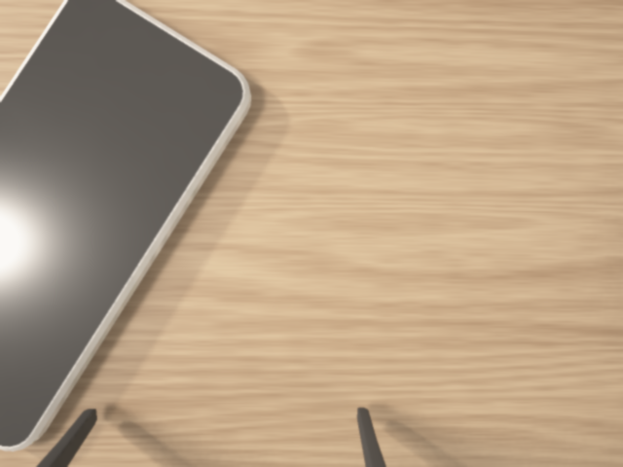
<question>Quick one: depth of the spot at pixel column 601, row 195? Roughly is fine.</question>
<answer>Estimated at 17 centimetres.</answer>
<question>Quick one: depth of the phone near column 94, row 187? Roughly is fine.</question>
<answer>Estimated at 16 centimetres.</answer>
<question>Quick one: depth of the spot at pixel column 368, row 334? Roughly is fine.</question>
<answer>Estimated at 17 centimetres.</answer>
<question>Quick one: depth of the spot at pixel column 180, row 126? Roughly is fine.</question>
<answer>Estimated at 16 centimetres.</answer>
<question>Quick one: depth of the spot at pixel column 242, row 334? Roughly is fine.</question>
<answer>Estimated at 17 centimetres.</answer>
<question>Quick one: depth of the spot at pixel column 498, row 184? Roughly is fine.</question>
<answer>Estimated at 17 centimetres.</answer>
